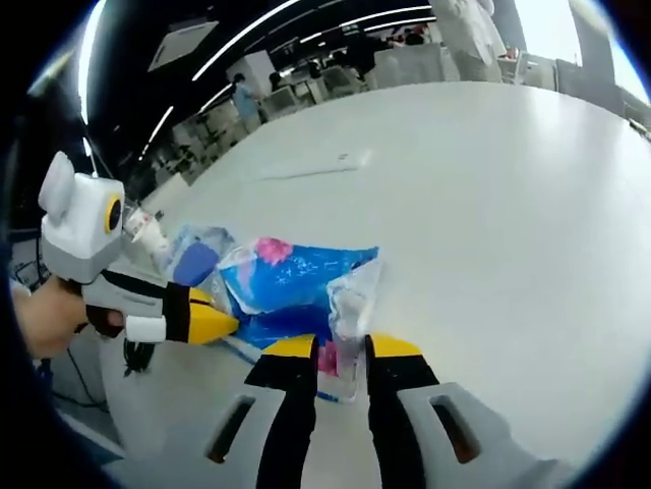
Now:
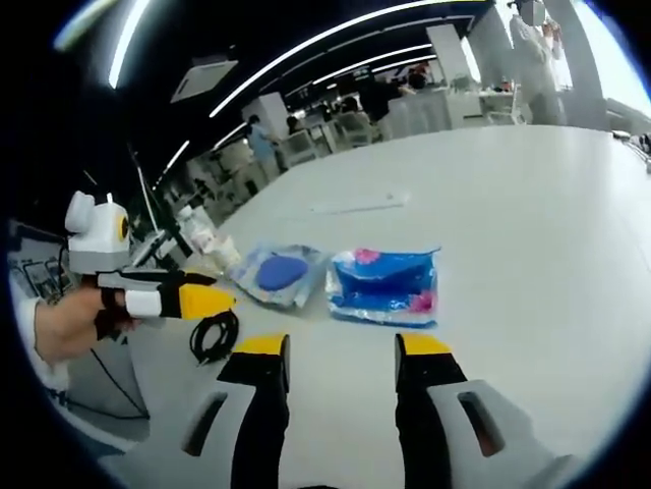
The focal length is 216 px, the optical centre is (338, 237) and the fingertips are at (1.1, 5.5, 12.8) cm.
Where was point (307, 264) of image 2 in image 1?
[218, 256]
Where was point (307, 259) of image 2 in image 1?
[221, 249]
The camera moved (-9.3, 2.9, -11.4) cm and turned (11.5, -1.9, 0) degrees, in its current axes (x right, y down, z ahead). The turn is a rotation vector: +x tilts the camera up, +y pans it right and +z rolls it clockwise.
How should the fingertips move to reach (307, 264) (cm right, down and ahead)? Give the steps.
Same point in image 1: (218, 256)
Lens distortion: too large to triangulate
Depth by eye ≈ 34.5 cm
Right of the camera = (x - centre x) × depth / focal length = (307 - 338) × 34.5 / 216 = -5.0 cm
Down from the camera = (y - centre y) × depth / focal length = (264 - 237) × 34.5 / 216 = 4.3 cm
Offset = (right, down, depth) - fingertips = (-5.0, 4.3, 34.5) - (1.1, 5.5, 12.8) = (-6.1, -1.2, 21.7) cm
Is that point where the fingertips would close? no
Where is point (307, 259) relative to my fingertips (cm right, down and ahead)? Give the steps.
Same point in image 1: (221, 249)
Lens distortion: too large to triangulate
Depth by eye ≈ 35.9 cm
Right of the camera = (x - centre x) × depth / focal length = (307 - 338) × 35.9 / 216 = -5.2 cm
Down from the camera = (y - centre y) × depth / focal length = (259 - 237) × 35.9 / 216 = 3.7 cm
Offset = (right, down, depth) - fingertips = (-5.2, 3.7, 35.9) - (1.1, 5.5, 12.8) = (-6.3, -1.8, 23.1) cm
Is that point where the fingertips would close? no
